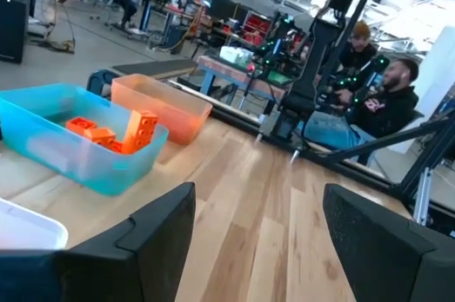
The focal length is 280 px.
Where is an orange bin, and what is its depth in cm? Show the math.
Pixel: (180, 114)
Endpoints: (112, 82), (201, 127)
Apparent size = √((201 - 112)² + (127 - 82)²) = 100 px
True size ≈ 18.6 cm
Depth = focal length × true size / apparent size = 280 × 18.6 / 100 = 52.1 cm
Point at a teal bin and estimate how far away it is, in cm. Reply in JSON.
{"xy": [30, 127], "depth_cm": 33.0}
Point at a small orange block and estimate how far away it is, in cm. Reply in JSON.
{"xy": [77, 124], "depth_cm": 42.7}
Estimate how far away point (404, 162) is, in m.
3.802
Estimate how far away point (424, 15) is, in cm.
380.7
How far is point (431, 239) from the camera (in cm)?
6.5
